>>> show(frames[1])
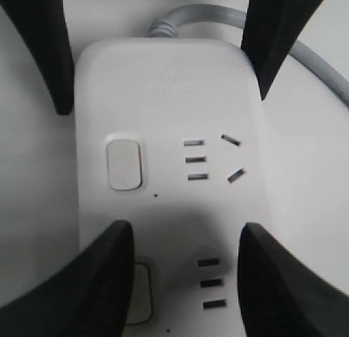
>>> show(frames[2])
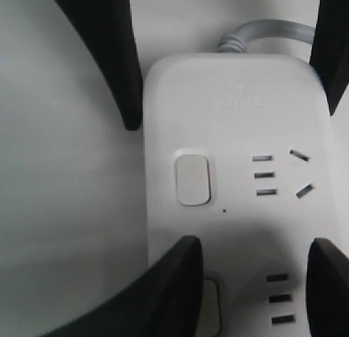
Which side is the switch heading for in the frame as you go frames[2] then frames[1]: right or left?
left
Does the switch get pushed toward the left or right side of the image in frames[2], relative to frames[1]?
right
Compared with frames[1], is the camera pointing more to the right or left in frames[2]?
left
